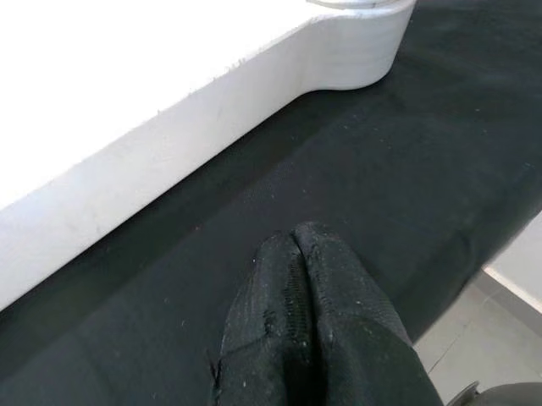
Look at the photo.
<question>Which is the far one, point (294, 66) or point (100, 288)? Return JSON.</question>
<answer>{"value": "point (294, 66)"}</answer>
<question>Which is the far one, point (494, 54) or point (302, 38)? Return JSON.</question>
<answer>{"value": "point (494, 54)"}</answer>
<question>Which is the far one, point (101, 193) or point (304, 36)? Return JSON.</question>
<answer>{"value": "point (304, 36)"}</answer>
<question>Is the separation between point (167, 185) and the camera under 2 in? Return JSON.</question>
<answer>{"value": false}</answer>
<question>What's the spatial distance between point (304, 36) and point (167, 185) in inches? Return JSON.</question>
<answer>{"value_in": 3.2}</answer>
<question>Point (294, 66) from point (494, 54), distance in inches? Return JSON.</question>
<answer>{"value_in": 4.4}</answer>
